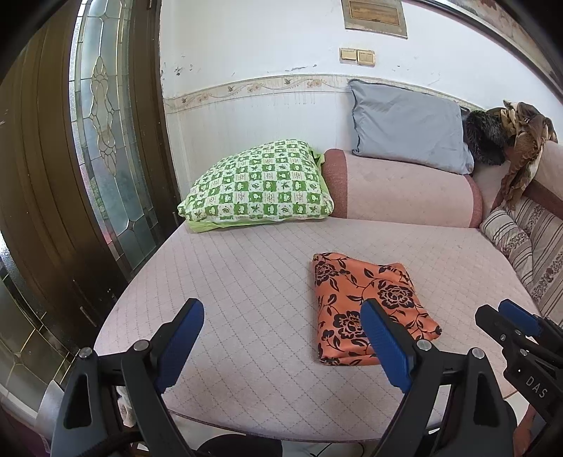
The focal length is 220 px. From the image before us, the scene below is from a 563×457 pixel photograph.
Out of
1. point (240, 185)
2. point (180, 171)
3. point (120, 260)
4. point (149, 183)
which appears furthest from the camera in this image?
point (180, 171)

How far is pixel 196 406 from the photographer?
0.27 meters

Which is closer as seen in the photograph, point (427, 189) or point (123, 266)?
point (427, 189)

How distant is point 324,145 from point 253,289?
80.5 cm

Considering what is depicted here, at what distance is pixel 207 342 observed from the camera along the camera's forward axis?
0.37 metres

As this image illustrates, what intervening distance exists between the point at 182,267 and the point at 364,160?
78.7 centimetres

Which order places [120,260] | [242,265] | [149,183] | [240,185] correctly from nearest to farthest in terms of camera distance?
[242,265] < [240,185] < [120,260] < [149,183]

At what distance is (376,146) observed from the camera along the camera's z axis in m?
0.79

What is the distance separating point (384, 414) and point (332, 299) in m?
0.24

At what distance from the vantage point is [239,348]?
36.5 centimetres

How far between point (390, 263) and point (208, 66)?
123.9cm

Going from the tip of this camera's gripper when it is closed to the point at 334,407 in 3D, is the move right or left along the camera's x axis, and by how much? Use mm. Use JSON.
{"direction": "right", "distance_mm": 87}

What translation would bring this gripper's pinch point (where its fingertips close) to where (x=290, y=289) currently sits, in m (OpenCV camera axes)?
(0.024, 0.077, 0.366)

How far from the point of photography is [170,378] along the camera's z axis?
66 mm

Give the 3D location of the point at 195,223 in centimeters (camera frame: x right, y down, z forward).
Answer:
(-28.7, -6.1, 69.0)

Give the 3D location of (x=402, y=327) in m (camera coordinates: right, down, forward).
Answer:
(0.055, 0.039, 0.081)

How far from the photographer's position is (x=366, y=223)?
2.476 feet

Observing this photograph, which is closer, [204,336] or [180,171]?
[204,336]

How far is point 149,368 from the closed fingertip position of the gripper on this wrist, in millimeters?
87

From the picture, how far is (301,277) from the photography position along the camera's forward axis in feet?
1.74

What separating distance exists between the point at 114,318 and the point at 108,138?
741 millimetres

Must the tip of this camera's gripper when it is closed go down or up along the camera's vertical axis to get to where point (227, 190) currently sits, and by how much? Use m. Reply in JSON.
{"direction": "up", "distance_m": 0.200}

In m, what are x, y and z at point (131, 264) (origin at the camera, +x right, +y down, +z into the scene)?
(-0.720, 0.112, 0.863)

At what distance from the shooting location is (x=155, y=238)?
1.03 m

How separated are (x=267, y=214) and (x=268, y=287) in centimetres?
27.8

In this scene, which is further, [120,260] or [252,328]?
[120,260]

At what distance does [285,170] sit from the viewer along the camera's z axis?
709 mm
